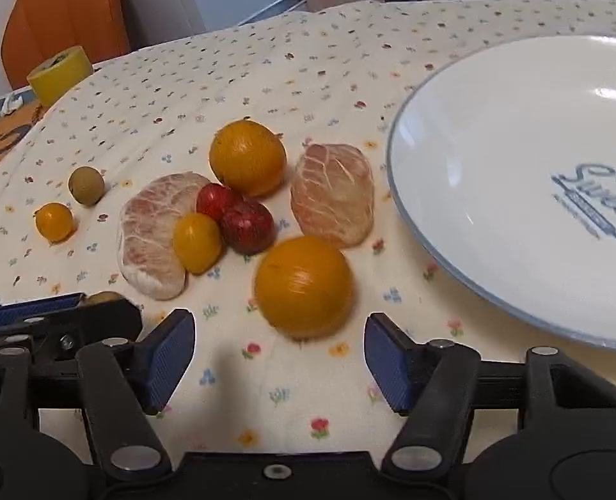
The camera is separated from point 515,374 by 8.8 centimeters.
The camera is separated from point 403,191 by 18.0 centimeters.
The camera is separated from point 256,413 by 17.1 centimeters.
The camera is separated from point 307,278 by 17.4 centimeters.
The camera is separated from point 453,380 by 8.2 centimeters.
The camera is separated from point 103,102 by 44.1 centimeters.
